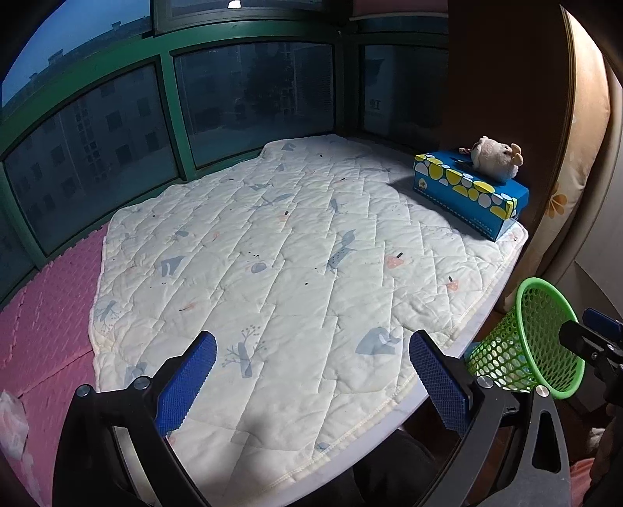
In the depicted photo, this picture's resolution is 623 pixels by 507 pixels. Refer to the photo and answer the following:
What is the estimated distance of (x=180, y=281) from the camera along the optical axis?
32.6 centimetres

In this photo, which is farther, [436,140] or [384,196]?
[436,140]

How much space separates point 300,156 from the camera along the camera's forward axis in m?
0.66

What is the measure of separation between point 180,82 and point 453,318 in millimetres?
807

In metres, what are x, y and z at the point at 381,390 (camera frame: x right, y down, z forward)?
(0.069, 0.123, 0.204)

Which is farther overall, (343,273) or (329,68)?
(329,68)

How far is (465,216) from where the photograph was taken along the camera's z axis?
1.256ft

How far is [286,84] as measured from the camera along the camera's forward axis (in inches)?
24.91

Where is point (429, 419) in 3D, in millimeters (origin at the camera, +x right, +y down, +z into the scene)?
(398, 514, 608)

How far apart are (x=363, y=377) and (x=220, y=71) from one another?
79.4 cm

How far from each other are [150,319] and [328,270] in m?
0.26

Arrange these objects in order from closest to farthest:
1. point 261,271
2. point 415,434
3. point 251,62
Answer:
point 261,271 < point 251,62 < point 415,434

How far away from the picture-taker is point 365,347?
0.788 ft

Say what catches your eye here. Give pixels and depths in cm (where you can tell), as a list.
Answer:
- pink mat [42,304]
- white quilt [292,249]: 36.2 cm

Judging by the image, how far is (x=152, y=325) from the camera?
267 millimetres

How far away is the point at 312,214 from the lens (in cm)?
42.9

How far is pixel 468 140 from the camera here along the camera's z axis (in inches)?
16.53

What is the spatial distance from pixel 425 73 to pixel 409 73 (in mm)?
64
